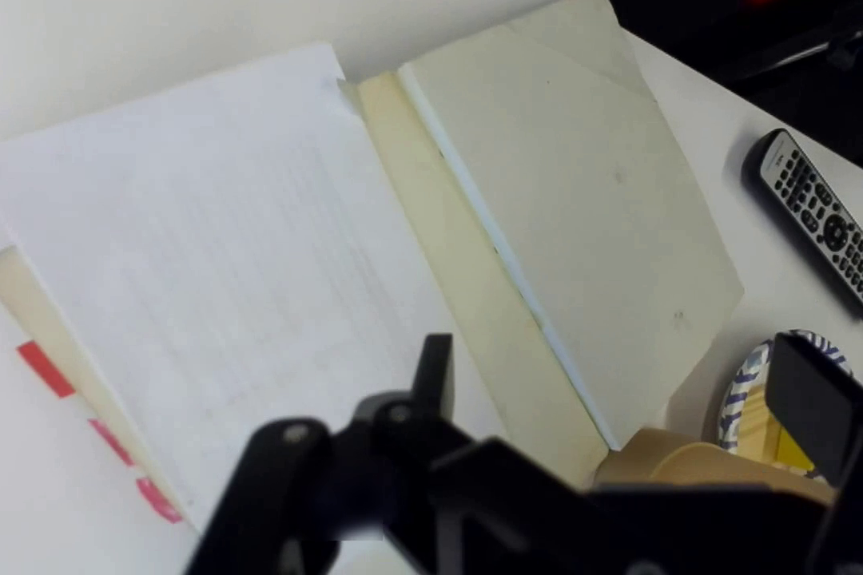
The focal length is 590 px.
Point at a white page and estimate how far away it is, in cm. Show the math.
Pixel: (223, 279)
Opposite edges: (81, 344), (379, 165)
Size in the image = √((379 − 81)² + (344 − 165)²) = 348 px
Actual size ≈ 13.8 cm
Depth = focal length × actual size / size in the image = 590 × 13.8 / 348 = 23.4 cm
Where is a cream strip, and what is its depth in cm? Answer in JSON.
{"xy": [461, 263], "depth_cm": 29.5}
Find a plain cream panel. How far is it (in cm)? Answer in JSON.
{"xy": [590, 216], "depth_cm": 33.1}
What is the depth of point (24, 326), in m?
0.216
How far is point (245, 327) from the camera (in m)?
0.245
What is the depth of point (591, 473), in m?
0.340
